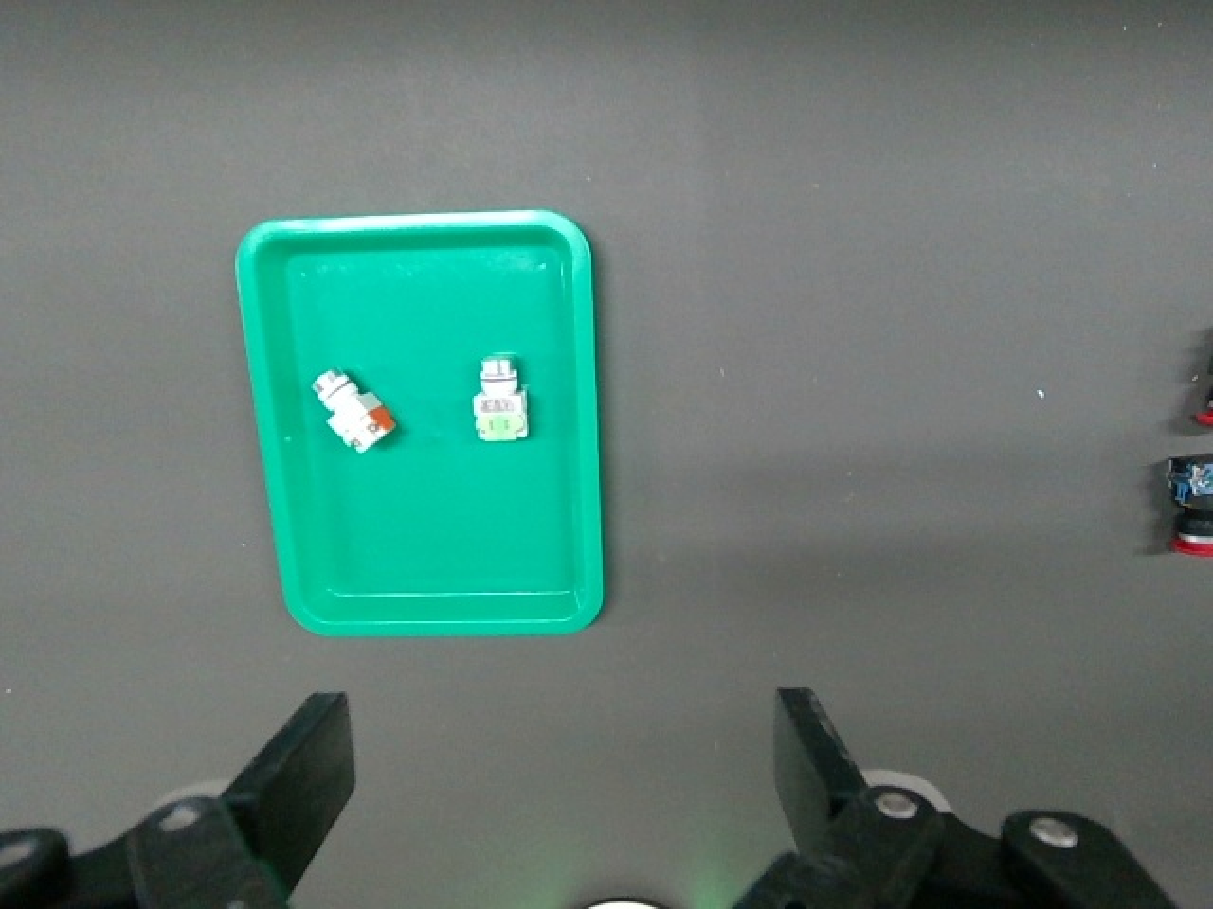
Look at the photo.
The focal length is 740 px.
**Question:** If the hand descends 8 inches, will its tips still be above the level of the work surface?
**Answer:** yes

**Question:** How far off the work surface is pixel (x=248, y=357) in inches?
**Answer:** It's 1.0 inches up.

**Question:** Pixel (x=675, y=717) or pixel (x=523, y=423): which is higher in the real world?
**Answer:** It's pixel (x=523, y=423).

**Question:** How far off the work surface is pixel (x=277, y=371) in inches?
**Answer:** It's 0.7 inches up.

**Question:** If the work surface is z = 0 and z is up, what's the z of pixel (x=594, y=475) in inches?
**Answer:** It's 1.1 inches up.

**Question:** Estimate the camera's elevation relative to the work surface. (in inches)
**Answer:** It's 22.7 inches up.

